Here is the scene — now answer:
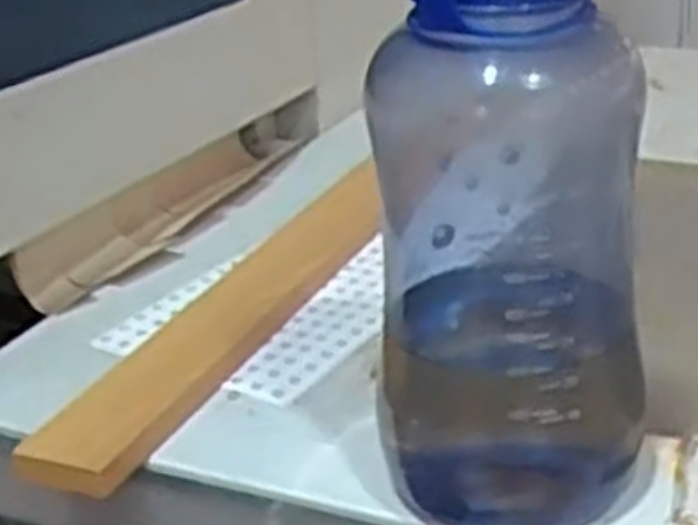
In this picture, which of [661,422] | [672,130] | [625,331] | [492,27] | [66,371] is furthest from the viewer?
[672,130]

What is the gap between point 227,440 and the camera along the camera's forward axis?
56.6cm

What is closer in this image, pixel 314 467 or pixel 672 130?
pixel 314 467

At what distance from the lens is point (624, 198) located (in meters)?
0.45

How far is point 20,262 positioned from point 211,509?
9.42 inches

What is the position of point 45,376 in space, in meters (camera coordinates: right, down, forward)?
(-0.156, 0.058, 0.639)

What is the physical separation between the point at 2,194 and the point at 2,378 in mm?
98

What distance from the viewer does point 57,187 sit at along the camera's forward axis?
0.71 meters

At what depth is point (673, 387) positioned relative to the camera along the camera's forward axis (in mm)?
558

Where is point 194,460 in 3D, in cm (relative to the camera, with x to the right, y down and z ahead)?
(-6.9, 8.9, 55.7)

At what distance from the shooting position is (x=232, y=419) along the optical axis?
0.58m

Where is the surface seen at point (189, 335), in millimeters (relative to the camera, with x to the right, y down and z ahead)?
(-81, 37, 623)

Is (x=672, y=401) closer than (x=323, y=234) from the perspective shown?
Yes

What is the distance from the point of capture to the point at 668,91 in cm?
96.6

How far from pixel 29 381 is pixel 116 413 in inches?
3.81

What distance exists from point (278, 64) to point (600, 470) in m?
0.49

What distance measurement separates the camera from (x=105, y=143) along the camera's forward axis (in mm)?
734

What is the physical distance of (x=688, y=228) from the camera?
702 mm

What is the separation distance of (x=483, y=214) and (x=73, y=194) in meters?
0.30

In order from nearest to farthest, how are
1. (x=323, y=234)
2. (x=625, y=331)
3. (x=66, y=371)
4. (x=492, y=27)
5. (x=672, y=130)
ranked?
1. (x=492, y=27)
2. (x=625, y=331)
3. (x=66, y=371)
4. (x=323, y=234)
5. (x=672, y=130)

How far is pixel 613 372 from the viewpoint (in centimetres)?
46.6

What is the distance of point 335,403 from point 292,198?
0.861ft

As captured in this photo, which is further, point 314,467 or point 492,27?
point 314,467
